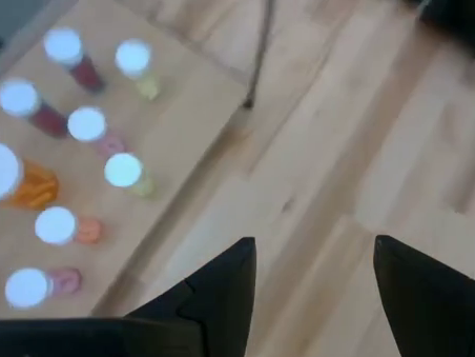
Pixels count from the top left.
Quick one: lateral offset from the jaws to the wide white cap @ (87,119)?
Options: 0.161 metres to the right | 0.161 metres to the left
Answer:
0.161 metres to the left
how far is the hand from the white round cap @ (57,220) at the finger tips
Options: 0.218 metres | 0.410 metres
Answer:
0.218 metres
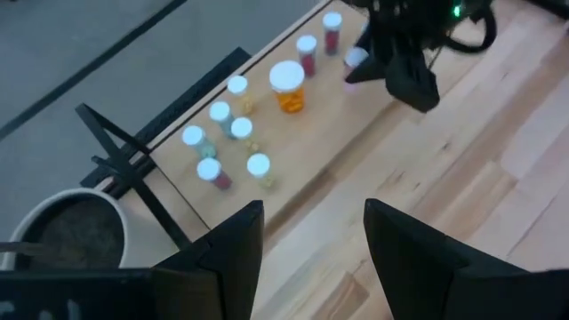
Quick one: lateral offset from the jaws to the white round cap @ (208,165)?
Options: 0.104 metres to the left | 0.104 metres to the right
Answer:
0.104 metres to the left
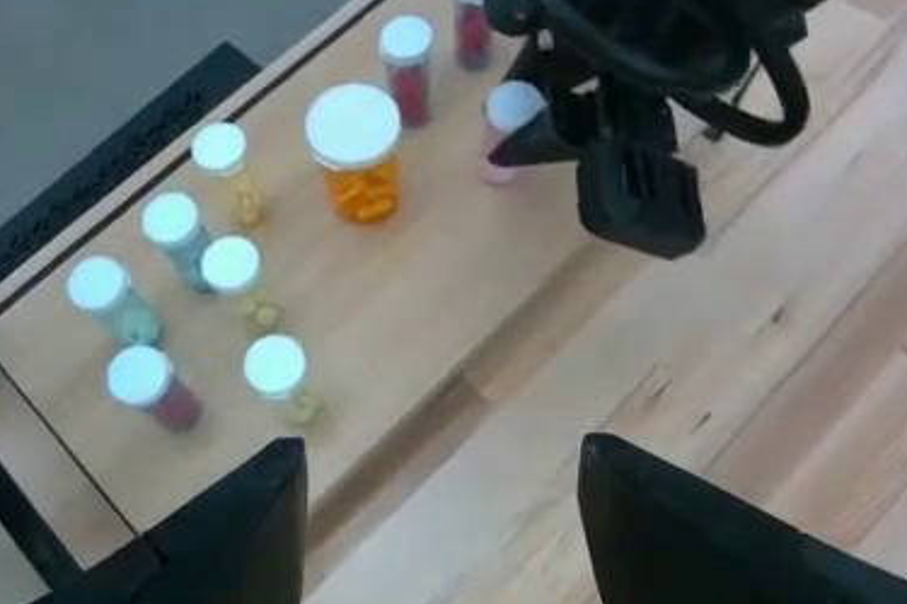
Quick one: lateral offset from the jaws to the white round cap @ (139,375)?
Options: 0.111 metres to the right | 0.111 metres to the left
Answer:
0.111 metres to the left
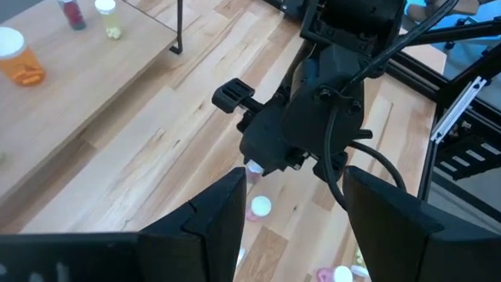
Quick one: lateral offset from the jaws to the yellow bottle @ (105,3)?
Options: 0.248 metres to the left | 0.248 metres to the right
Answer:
0.248 metres to the left
